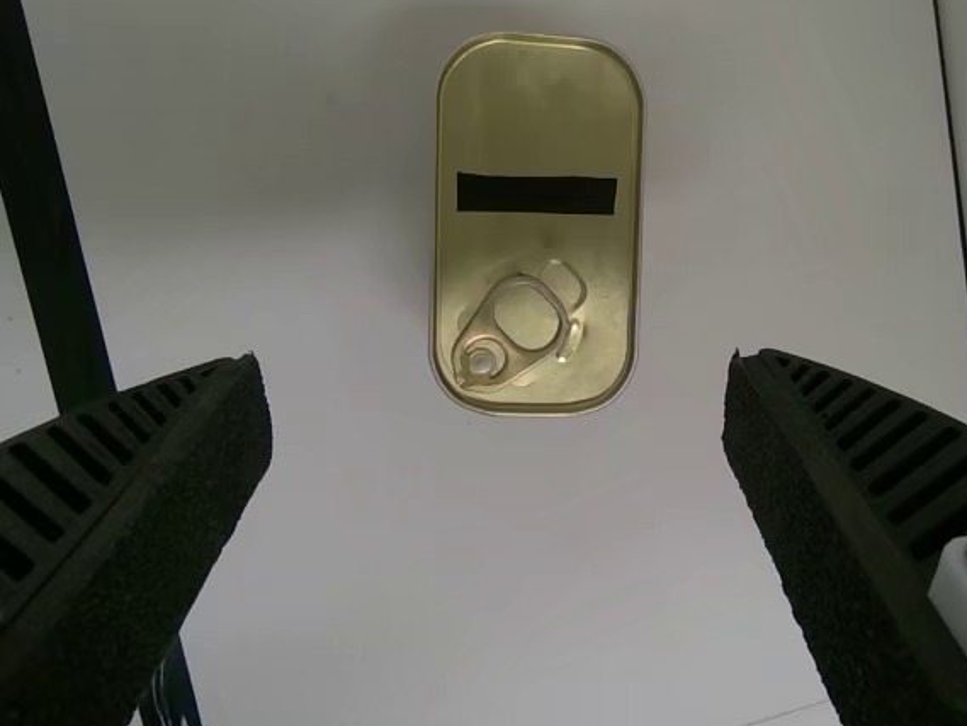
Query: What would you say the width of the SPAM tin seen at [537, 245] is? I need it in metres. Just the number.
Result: 0.055
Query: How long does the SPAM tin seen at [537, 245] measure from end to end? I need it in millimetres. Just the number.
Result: 100
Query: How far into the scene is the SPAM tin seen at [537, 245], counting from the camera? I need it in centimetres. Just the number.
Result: 18.0
